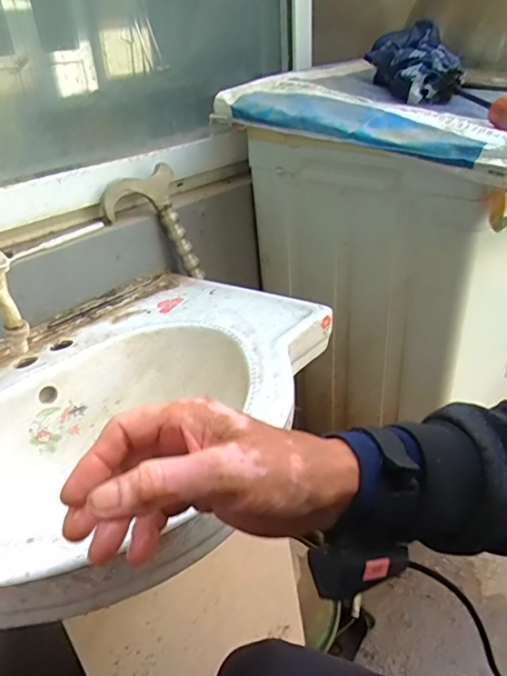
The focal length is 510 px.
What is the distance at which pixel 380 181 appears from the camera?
0.754 m

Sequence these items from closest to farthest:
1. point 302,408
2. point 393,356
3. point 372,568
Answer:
point 372,568 → point 393,356 → point 302,408

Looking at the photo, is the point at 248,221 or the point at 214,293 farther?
the point at 248,221

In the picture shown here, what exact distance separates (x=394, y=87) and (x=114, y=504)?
2.954 ft

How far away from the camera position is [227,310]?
2.393 ft

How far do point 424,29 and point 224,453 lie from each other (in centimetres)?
96.0

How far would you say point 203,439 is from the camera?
0.957ft

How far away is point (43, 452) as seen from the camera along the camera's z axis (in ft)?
2.081

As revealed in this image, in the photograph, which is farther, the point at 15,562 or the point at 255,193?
the point at 255,193

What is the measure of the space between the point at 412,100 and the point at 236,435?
78.9 centimetres

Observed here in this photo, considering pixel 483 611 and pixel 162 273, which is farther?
pixel 483 611

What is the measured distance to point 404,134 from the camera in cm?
67.2

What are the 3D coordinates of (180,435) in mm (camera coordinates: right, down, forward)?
(-42, 57, 294)

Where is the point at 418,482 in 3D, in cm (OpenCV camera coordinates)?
(10.4, 9.2, 32.1)

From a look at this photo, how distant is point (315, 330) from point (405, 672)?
0.740 meters

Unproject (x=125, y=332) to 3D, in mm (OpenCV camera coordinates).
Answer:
(-179, -8, 712)

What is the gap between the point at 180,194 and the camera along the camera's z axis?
0.913 metres

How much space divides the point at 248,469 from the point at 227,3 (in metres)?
1.264

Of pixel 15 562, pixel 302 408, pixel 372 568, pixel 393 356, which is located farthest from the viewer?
pixel 302 408

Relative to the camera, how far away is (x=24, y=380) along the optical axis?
2.010 ft

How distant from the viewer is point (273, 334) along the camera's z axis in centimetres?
63.4

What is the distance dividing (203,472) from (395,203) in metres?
0.615

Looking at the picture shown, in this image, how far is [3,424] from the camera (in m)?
0.596
